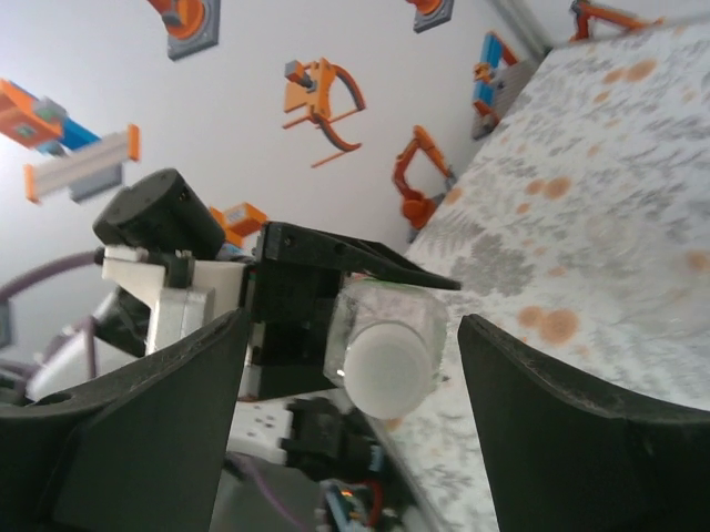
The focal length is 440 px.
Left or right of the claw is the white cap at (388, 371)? right
